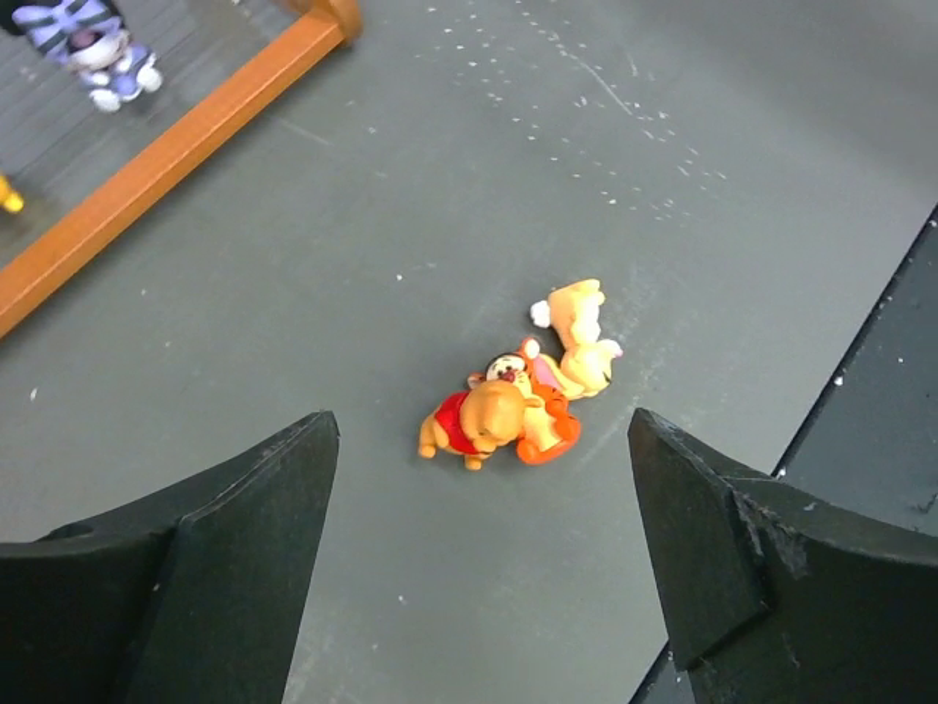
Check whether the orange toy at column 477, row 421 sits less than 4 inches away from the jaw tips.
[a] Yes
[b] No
a
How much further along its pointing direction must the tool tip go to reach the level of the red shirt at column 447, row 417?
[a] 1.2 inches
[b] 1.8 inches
b
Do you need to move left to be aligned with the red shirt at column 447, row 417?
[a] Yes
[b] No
a
